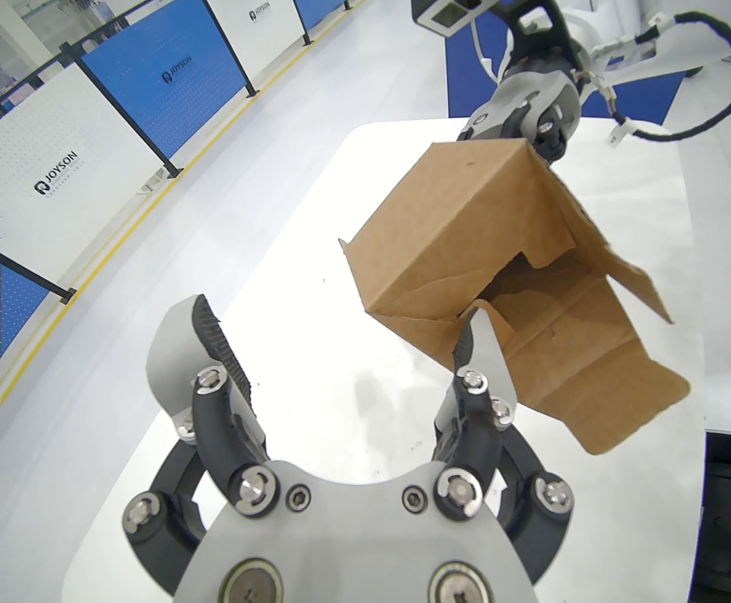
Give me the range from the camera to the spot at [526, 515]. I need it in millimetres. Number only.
65
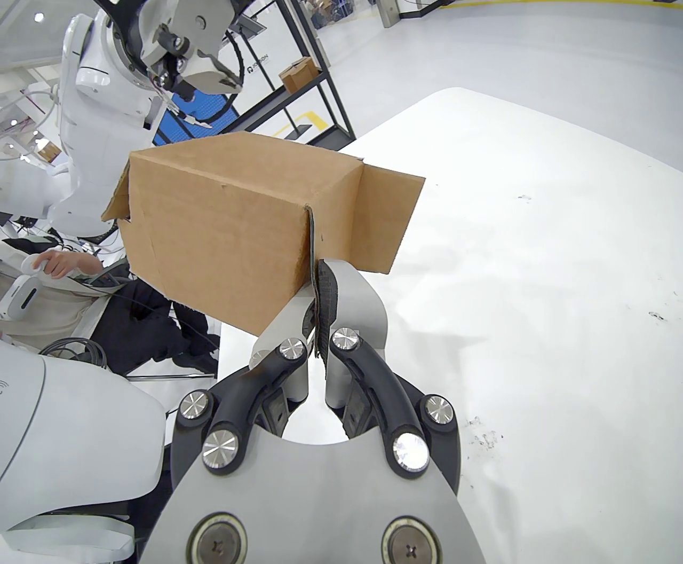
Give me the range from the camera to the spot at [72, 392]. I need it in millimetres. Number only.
297
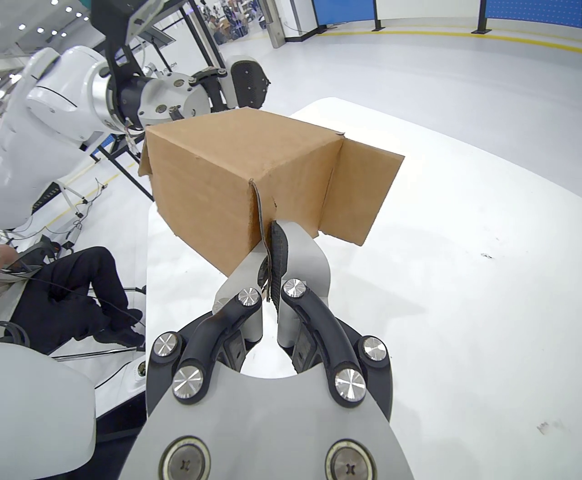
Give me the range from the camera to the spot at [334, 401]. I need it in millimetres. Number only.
54
